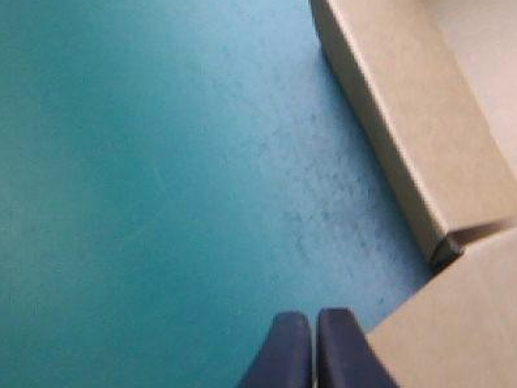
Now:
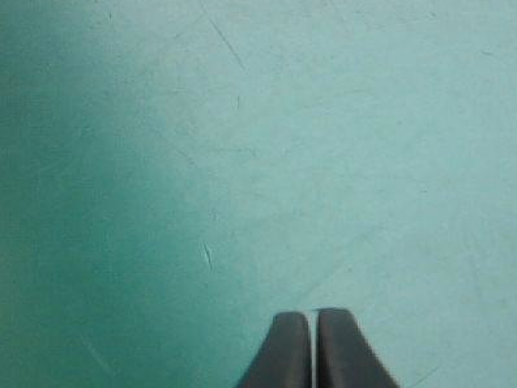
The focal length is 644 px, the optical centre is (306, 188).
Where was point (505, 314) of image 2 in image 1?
out of view
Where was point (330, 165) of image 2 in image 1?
out of view
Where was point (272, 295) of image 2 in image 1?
out of view
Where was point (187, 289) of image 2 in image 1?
out of view
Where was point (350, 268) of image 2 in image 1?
out of view
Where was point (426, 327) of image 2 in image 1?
out of view
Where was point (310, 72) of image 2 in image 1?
out of view
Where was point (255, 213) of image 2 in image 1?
out of view
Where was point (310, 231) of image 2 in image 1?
out of view
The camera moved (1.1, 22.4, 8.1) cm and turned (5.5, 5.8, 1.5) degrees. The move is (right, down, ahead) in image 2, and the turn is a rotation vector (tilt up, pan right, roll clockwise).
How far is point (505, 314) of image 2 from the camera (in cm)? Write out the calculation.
Match in image 1: out of view, so can't triangulate
Depth ≈ 24.6 cm
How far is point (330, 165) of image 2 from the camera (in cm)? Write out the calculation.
Match in image 1: out of view, so can't triangulate
Depth ≈ 27.0 cm
